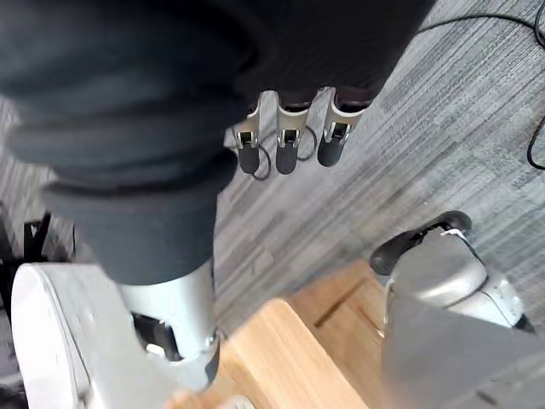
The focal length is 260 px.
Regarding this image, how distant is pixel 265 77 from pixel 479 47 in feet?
2.143

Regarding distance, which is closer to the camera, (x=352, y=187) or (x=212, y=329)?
(x=212, y=329)

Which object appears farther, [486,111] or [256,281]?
[256,281]

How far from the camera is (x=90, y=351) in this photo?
21.39 inches

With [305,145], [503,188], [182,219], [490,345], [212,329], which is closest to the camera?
[182,219]

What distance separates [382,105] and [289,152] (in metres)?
0.501

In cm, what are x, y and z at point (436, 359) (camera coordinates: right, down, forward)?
(7.9, 6.6, 11.7)

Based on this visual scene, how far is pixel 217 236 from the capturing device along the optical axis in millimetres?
794

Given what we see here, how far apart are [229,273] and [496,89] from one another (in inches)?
29.17

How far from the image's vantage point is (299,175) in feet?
2.152

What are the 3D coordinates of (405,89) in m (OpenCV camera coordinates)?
(0.296, -0.263, 0.541)

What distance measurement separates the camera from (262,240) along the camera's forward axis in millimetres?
712

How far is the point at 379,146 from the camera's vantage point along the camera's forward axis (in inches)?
22.28

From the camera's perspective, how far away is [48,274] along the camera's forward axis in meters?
0.574

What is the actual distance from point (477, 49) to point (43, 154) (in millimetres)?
696

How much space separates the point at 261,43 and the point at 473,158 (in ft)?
1.967

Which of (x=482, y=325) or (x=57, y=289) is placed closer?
(x=482, y=325)

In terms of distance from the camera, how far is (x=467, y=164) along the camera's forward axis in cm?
49.5

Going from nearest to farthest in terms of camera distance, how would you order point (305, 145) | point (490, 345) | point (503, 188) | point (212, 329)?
point (212, 329)
point (490, 345)
point (503, 188)
point (305, 145)

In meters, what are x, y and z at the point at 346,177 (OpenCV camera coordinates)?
(0.188, -0.086, 0.599)

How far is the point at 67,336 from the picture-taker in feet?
1.734

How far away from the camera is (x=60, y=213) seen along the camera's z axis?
0.147 ft

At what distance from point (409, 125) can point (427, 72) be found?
111mm
